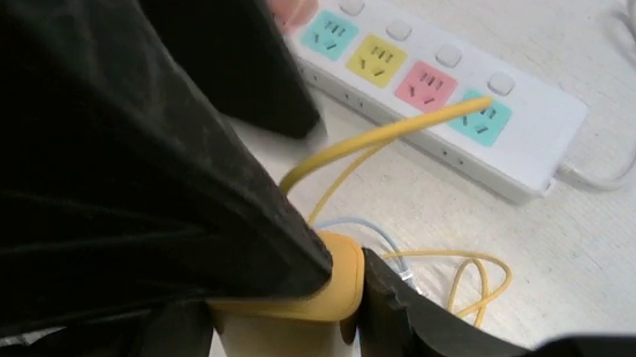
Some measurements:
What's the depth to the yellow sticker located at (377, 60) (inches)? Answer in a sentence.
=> The yellow sticker located at (377, 60) appears at a camera distance of 13.0 inches.
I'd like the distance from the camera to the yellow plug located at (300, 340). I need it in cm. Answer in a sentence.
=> The distance from the camera to the yellow plug located at (300, 340) is 12.0 centimeters.
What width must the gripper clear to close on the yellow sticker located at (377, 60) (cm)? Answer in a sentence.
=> The estimated width of the yellow sticker located at (377, 60) is 3.4 centimeters.
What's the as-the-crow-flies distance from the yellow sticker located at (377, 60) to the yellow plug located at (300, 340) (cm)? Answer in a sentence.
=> The segment joining the yellow sticker located at (377, 60) and the yellow plug located at (300, 340) has a length of 25.9 centimeters.
